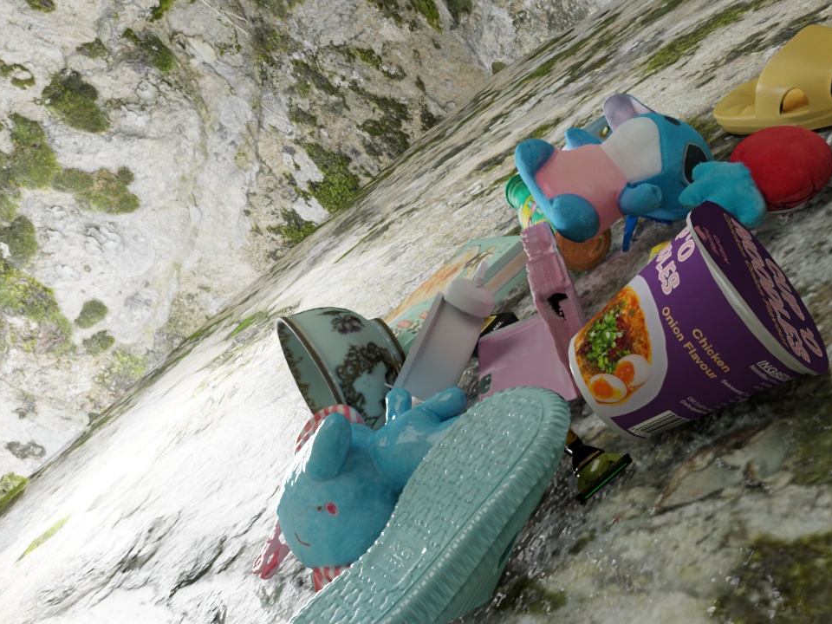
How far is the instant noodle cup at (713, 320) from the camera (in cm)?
49.1
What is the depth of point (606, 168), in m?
0.714
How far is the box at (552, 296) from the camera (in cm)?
68.4
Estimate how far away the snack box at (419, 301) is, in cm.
91.8
